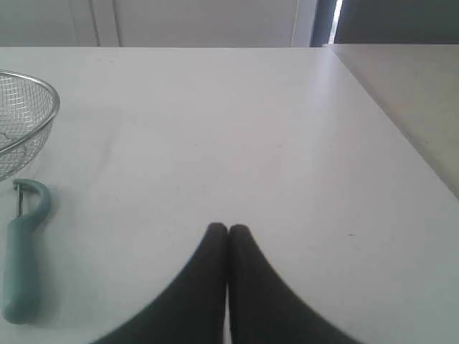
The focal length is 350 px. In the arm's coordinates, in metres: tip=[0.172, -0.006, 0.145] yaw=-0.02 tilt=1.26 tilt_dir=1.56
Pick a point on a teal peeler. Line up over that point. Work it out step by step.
Teal peeler: pixel (21, 284)
Where the gripper would land: below the image
Offset right in the image ≈ -0.150 m
Offset up in the image ≈ 0.072 m
Image right, in the arm's axes = (cos(yaw), sin(yaw)) = (cos(-0.02), sin(-0.02)) = (1.000, -0.020)
Image up, in the arm's axes = (-sin(yaw), cos(yaw)) = (0.020, 1.000)
Move = offset right · image right + offset up · image up = -0.150 · (1.000, -0.020) + 0.072 · (0.020, 1.000) = (-0.149, 0.075) m
Target = tip + move = (0.172, -0.006) + (-0.149, 0.075) = (0.023, 0.069) m
Length of the move = √((-0.149)² + 0.075²) = 0.167 m
Lined up to begin with (within 0.02 m)? 0.167 ≥ 0.02, so no
